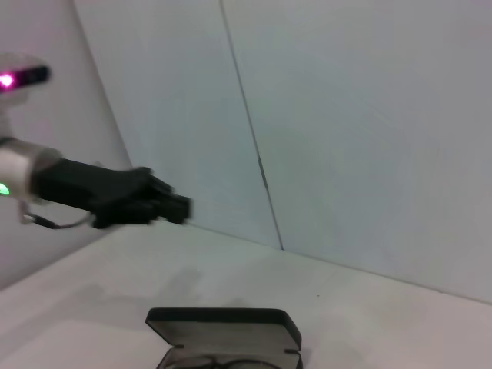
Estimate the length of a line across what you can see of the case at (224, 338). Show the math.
Actual size ≈ 15.9 cm
Edge pixels: (162, 338), (301, 338)
Size in pixels = 301 − 162 = 139 px
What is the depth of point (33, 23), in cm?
86.5
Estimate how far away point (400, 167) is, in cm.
51.8
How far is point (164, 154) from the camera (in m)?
0.871
